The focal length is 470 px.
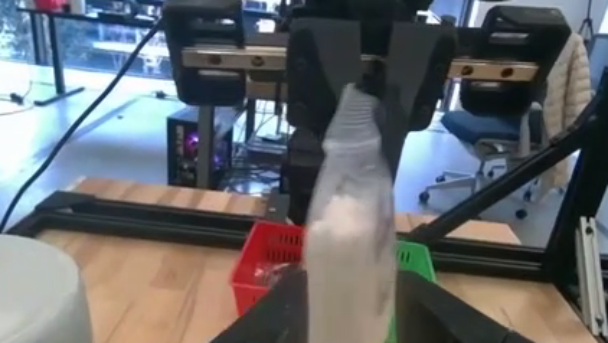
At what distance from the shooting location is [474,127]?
2832mm

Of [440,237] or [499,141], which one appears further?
[499,141]

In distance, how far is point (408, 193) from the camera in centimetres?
297.0

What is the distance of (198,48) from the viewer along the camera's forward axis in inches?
8.70

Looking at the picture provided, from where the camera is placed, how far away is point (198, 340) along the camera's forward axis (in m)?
0.472

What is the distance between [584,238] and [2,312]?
2.114 ft

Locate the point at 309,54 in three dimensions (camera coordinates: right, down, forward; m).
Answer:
(0.002, -0.050, 0.203)

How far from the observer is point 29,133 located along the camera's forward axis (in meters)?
3.549

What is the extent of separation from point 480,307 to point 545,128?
228.5cm

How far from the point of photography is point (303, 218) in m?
0.620

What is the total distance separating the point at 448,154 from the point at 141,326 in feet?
11.768

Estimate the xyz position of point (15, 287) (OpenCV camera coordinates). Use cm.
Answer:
(-11.8, 4.8, 18.9)

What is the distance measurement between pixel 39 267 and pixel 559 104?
9.113ft

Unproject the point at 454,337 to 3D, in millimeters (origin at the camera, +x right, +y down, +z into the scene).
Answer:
(23, 26, 70)

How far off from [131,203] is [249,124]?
2.660 metres

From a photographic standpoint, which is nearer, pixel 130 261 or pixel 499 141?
pixel 130 261

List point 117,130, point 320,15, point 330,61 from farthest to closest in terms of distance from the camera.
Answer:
point 117,130 > point 320,15 > point 330,61

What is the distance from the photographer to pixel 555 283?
640 millimetres

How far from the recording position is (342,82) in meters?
0.198

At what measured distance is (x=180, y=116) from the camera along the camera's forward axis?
262.1cm

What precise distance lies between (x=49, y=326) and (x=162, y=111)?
4.368 m

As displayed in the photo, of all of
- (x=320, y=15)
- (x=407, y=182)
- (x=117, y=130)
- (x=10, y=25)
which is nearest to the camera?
(x=320, y=15)
